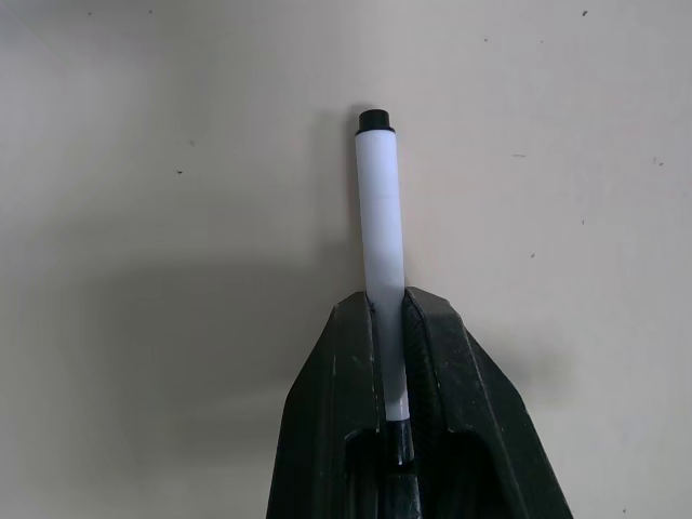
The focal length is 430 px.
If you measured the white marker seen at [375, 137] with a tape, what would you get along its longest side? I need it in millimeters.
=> 69 mm
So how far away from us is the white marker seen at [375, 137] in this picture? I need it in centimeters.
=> 9.5 cm
